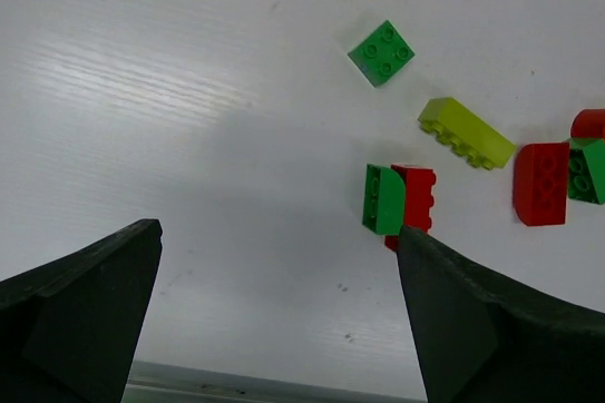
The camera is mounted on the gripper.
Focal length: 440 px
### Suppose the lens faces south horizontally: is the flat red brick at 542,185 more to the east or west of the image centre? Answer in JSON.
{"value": "west"}

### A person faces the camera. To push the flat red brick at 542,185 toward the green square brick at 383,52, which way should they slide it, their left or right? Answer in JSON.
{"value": "right"}

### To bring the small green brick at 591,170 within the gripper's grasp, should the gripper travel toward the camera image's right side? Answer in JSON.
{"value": "yes"}

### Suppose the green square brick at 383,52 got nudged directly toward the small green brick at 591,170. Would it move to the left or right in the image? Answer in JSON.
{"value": "right"}

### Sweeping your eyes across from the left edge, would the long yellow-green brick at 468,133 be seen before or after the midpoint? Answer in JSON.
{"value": "after"}

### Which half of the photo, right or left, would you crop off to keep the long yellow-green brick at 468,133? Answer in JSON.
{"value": "left"}

